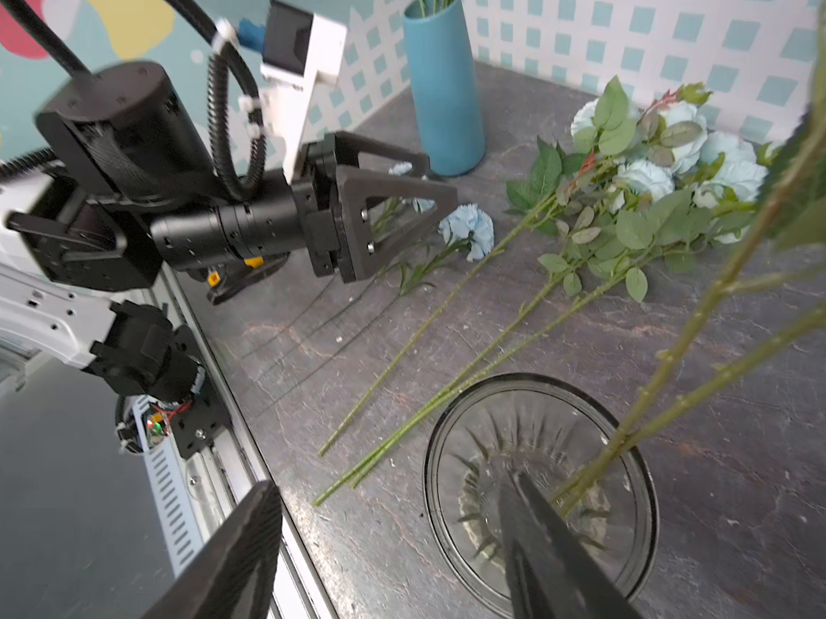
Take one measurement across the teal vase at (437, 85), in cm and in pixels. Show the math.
Actual size ≈ 8.6 cm
Opposite edges: (412, 90), (476, 79)
Size in pixels = √((476 − 412)² + (90 − 79)²) = 65 px
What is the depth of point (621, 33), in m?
0.556
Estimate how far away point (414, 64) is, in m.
0.483
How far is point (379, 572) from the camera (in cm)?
35.1
